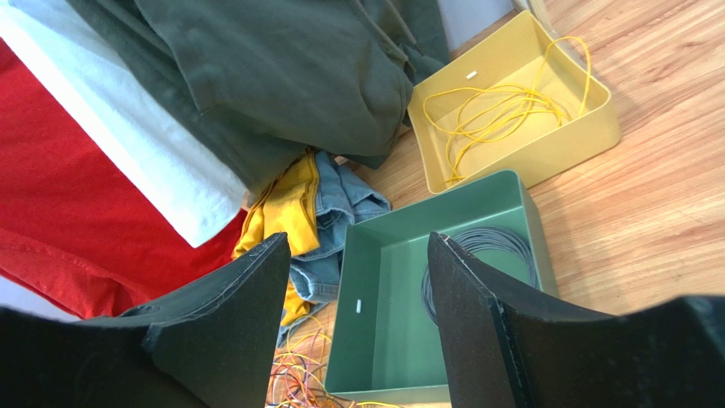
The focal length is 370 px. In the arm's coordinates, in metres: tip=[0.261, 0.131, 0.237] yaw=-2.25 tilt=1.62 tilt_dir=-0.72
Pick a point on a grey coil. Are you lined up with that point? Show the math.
Grey coil: pixel (479, 238)
Where the gripper would land if lowered straight down: (547, 383)
Error right in the image ≈ -0.017 m
Error up in the image ≈ 0.140 m
Image right, in the arm's axes = (cos(yaw), sin(yaw)) = (cos(-2.25), sin(-2.25)) = (-0.628, -0.778)
Image up, in the arm's axes = (-sin(yaw), cos(yaw)) = (0.778, -0.628)
Move = error right · image right + error up · image up = -0.017 · (-0.628, -0.778) + 0.140 · (0.778, -0.628) = (0.120, -0.075) m
Target = tip + move = (0.261, 0.131) + (0.120, -0.075) = (0.381, 0.056) m
Length of the move = √(0.120² + (-0.075)²) = 0.142 m
Lined up (within 0.02 m)? 0.142 ≥ 0.02, so no
